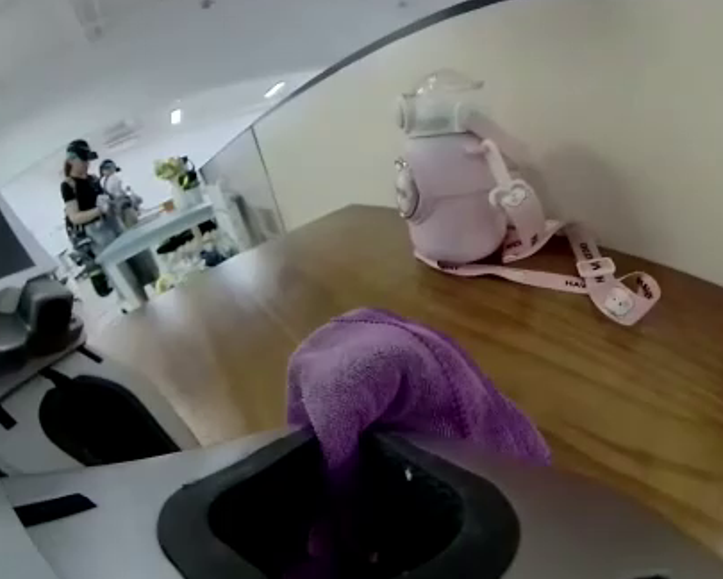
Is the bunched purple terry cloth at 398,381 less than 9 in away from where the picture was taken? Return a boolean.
true
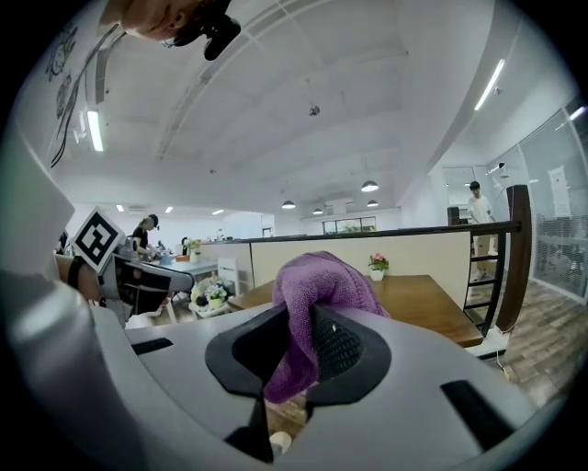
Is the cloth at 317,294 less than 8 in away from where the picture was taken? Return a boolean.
true
